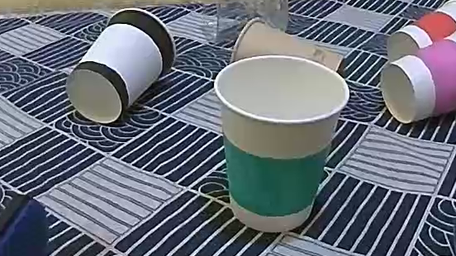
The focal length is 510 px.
Operator: Width of the black-and-white cup please. No need to be exact.
Robot: Roughly 6 cm.
Operator: Point to the pink-banded cup.
Robot: <443, 75>
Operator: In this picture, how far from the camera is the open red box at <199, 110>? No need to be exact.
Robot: I can't find the open red box in this picture.
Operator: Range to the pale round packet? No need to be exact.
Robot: This image doesn't seem to have a pale round packet in it.
